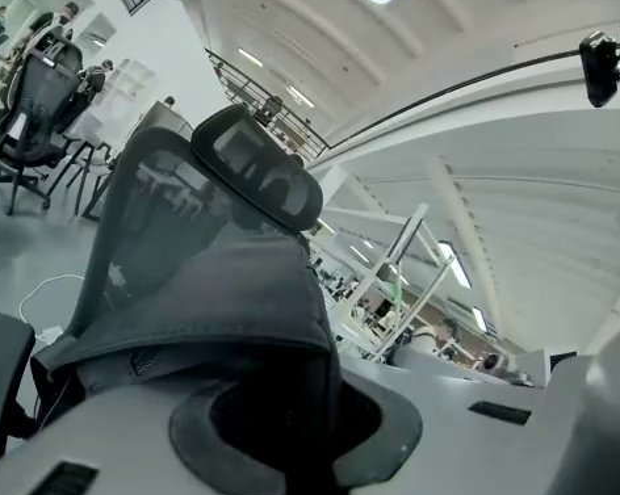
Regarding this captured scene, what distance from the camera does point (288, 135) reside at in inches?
184.75

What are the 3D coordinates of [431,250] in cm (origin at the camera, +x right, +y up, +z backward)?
(90.3, -1.5, -138.1)

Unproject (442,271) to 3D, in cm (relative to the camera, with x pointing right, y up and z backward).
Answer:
(104.1, -17.8, -143.3)

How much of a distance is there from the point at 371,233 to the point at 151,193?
2010mm

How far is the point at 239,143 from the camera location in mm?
390

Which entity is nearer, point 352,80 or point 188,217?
point 188,217

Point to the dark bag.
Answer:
(213,303)

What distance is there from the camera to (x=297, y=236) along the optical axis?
567 millimetres

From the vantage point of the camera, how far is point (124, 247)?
0.284 metres

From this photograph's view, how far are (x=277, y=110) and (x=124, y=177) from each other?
5.347 m

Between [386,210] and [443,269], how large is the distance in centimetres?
266.9

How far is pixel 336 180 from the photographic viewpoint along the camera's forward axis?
3147mm

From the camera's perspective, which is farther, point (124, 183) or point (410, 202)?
point (410, 202)

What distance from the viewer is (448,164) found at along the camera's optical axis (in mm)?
1848

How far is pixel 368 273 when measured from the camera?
123.8 cm

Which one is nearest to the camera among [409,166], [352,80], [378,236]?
[378,236]

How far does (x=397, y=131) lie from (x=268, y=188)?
2154 mm

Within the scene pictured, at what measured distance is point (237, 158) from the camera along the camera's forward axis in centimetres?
39.7
